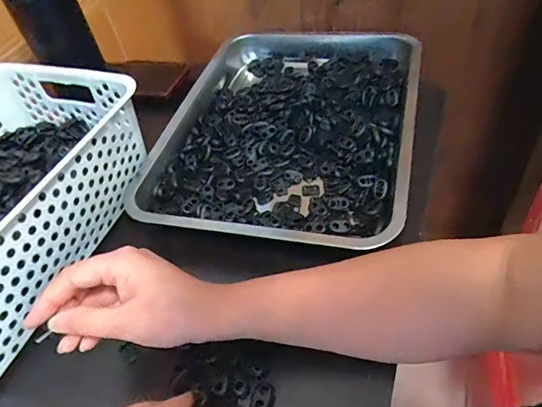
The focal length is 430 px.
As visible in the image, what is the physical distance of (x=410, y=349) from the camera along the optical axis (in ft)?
1.01

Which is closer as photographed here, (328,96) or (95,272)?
(95,272)

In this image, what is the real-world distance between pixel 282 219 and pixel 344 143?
4.48 inches

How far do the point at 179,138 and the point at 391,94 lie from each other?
254 millimetres

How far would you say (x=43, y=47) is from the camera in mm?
509

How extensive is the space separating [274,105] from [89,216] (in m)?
0.25

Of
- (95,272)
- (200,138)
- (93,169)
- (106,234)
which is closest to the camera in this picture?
(95,272)

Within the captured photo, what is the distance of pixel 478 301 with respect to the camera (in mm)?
296

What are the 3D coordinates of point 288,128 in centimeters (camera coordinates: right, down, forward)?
(2.0, -8.6, 49.1)

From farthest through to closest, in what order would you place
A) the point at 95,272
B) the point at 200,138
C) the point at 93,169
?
the point at 200,138
the point at 93,169
the point at 95,272

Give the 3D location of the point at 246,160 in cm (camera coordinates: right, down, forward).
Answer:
(-2.7, -4.8, 47.9)

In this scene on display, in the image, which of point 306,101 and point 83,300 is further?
point 306,101

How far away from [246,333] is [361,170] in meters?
0.21

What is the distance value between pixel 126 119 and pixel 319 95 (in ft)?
0.74

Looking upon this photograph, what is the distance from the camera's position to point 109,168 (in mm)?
417

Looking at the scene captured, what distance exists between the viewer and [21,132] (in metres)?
0.52

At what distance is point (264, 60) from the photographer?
2.113ft

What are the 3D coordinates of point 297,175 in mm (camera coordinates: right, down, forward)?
(28, -30, 461)

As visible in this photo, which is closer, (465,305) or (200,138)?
(465,305)

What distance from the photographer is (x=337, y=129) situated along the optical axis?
1.553 feet

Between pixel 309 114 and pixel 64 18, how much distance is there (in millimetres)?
308

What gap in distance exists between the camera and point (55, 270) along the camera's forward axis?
374 mm

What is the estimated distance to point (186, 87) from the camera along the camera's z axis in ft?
2.26
